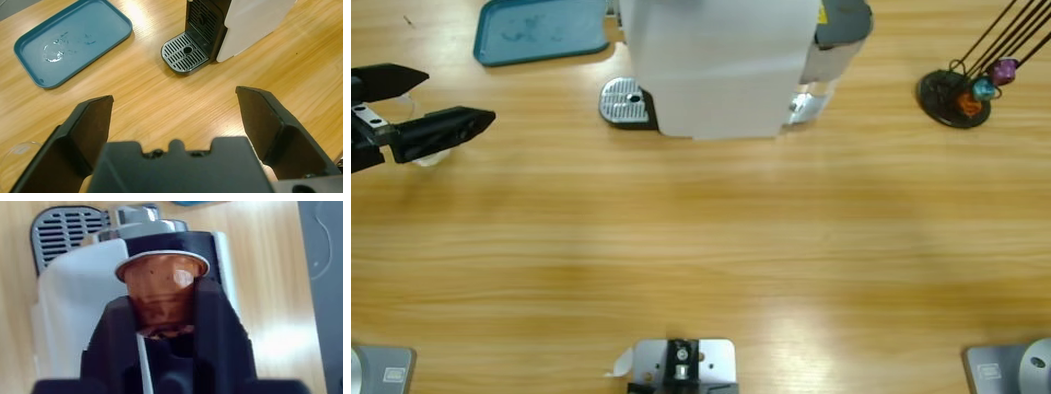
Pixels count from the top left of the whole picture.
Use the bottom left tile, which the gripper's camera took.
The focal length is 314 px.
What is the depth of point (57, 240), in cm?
31.0
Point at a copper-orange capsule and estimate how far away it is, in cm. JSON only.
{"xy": [161, 283], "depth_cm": 10.7}
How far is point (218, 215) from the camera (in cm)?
43.5
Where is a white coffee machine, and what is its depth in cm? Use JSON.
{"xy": [68, 313], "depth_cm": 15.1}
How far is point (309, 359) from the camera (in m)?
0.51
